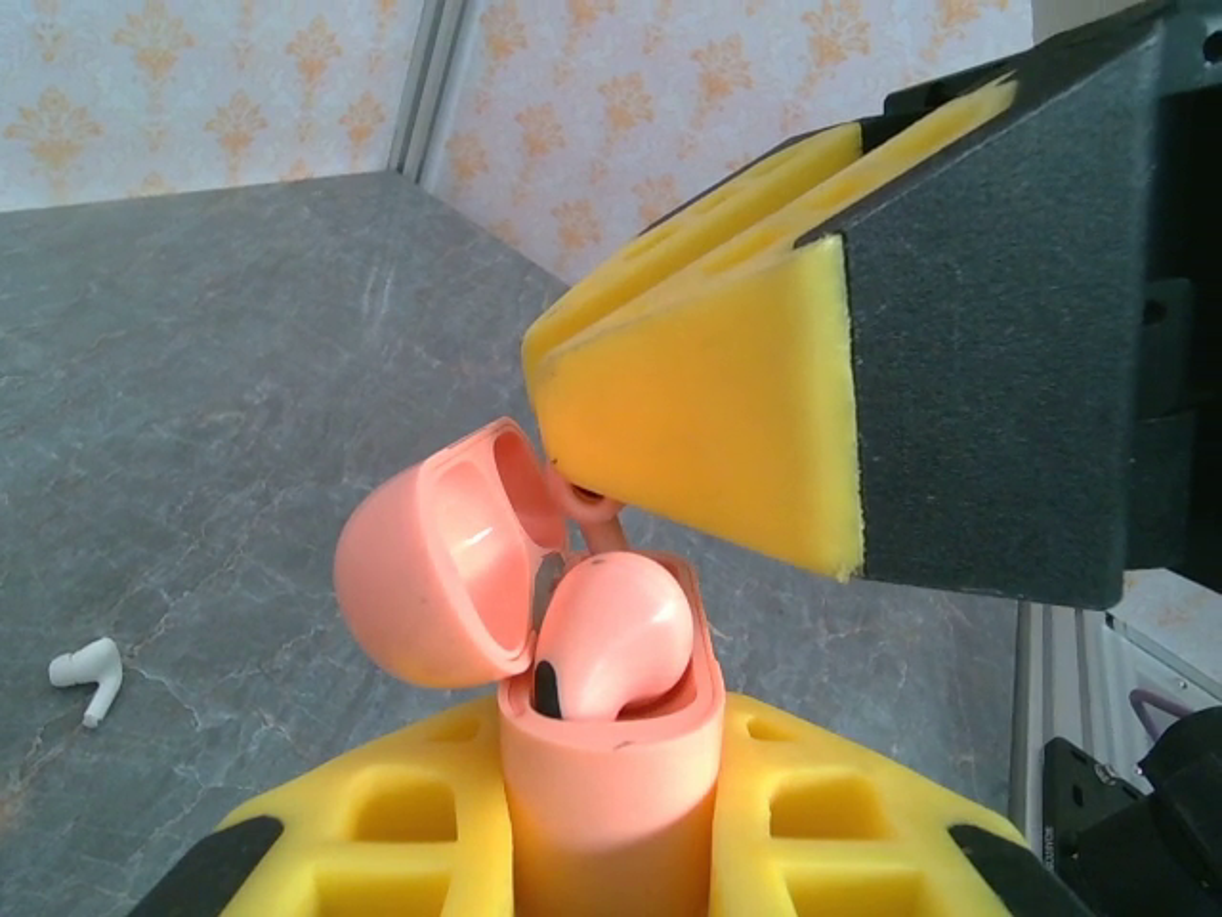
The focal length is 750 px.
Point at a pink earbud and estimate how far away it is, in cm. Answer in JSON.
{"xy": [615, 640], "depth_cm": 6.7}
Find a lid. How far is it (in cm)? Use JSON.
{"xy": [430, 574], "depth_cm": 5.9}
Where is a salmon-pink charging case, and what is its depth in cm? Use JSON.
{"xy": [608, 812], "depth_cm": 6.2}
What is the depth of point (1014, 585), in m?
0.080
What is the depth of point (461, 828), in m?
0.061
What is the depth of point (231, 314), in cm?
48.4
